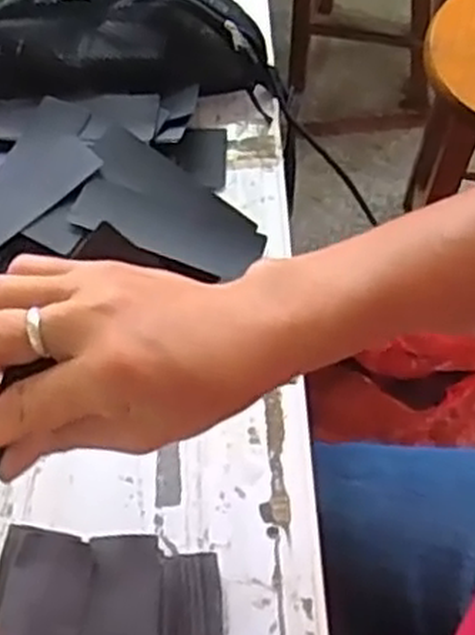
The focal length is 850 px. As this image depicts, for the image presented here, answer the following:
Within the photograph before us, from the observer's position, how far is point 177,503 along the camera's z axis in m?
0.585

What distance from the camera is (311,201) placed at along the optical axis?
1617 millimetres

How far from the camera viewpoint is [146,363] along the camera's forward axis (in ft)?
1.089

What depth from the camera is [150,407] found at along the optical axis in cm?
34.3

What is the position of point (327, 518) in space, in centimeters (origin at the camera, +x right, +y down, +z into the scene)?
(6.2, 13.5, 62.0)

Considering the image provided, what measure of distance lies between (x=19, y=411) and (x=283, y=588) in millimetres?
279

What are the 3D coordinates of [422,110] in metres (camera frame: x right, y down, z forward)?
(0.388, -0.431, 1.731)

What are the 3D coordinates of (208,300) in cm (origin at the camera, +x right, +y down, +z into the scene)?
(-1.2, -0.8, 37.3)

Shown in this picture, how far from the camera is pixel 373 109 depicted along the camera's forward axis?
1.739 meters

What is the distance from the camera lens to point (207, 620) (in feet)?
1.750

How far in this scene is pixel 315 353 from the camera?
38.9cm

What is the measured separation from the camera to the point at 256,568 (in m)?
0.564

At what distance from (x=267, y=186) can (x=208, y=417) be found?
14.11 inches

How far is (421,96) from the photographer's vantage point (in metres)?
1.693
